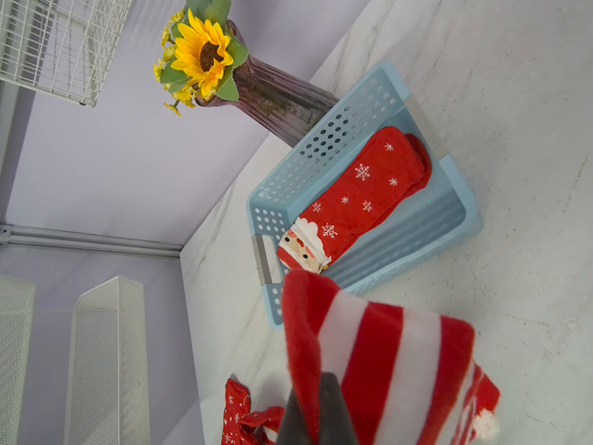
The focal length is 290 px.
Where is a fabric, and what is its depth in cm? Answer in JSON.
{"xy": [390, 171], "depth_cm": 38.0}
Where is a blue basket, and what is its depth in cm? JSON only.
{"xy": [434, 218], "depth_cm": 35.6}
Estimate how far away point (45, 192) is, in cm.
58.7
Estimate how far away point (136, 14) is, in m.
0.416
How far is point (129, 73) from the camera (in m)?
0.472
